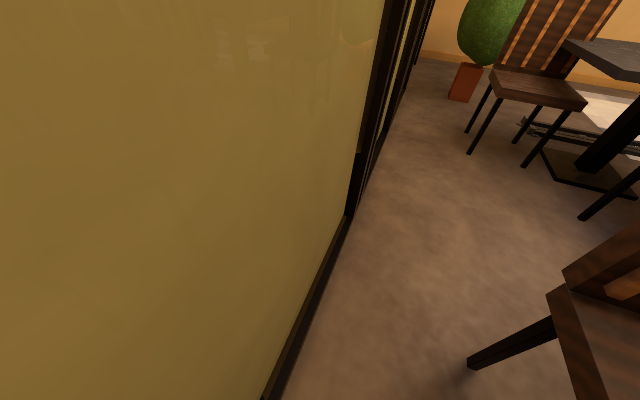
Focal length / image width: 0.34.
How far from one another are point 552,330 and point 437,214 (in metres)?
0.80

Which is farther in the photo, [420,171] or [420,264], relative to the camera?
[420,171]

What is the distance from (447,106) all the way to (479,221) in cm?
159.5

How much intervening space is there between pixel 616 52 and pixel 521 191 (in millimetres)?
804

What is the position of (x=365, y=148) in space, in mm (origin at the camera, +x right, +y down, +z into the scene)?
(168, -190, 876)

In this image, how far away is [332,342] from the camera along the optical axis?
820mm

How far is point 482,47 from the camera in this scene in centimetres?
206.6

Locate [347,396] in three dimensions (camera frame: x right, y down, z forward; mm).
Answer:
(83, 594, 719)

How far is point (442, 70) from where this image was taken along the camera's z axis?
3.31 meters

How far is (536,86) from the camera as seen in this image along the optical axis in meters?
1.46

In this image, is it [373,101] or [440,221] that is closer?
[373,101]

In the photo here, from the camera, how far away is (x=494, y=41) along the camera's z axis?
2.00m

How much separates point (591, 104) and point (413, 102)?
2.12 meters

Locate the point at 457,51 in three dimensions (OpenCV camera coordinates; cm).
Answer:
(222.0, -239.8, 384.2)

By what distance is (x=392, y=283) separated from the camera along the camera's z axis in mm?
990

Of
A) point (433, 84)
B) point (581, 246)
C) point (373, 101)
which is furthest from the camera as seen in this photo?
point (433, 84)

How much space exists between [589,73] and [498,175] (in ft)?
12.09

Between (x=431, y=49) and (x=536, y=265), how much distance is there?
4087mm

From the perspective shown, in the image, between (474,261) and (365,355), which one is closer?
(365,355)

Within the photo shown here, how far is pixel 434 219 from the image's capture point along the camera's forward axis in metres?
1.27

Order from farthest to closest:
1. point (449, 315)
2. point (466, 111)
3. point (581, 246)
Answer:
point (466, 111), point (581, 246), point (449, 315)

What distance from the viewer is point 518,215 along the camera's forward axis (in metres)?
1.33

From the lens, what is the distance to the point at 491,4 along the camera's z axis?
1886mm
